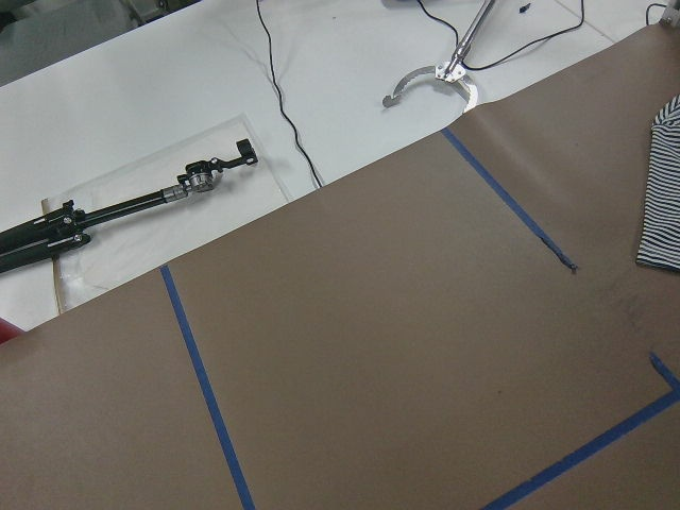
Work out how much farther point (123, 125) lies from the camera than point (557, 368) does.
16.4 inches
Work out how much farther point (282, 155) lies from the camera than point (113, 363) does.
10.2 inches
Work out how much farther point (258, 64) lies from the camera than point (24, 412) does.
15.7 inches
In this image, is point (630, 172) over 10 inches away from the camera?
yes
What is the direct line distance between point (24, 412) and point (258, 64)?
27.3 inches
